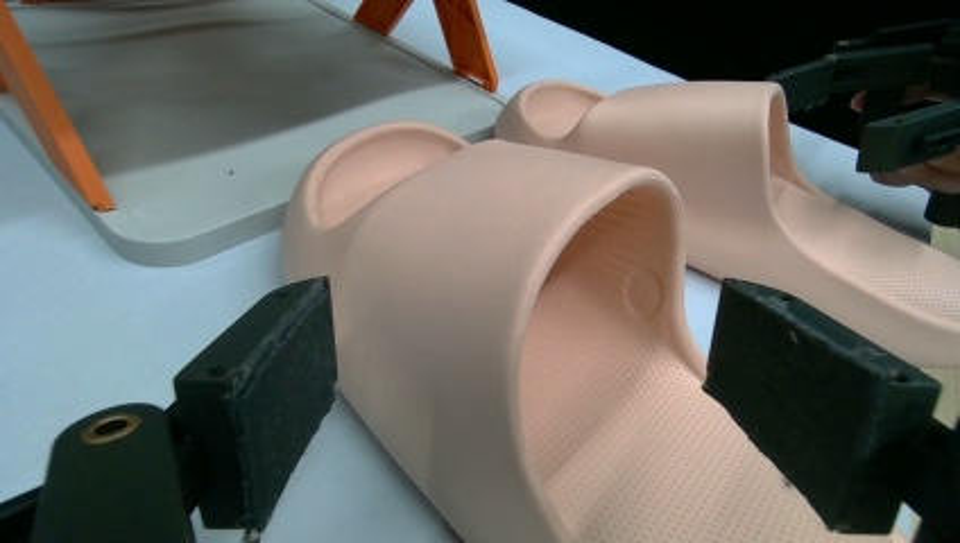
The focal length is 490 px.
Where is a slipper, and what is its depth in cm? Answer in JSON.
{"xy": [494, 247], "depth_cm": 11.7}
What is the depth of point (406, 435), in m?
0.13
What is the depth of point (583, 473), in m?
0.13
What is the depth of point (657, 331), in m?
0.16
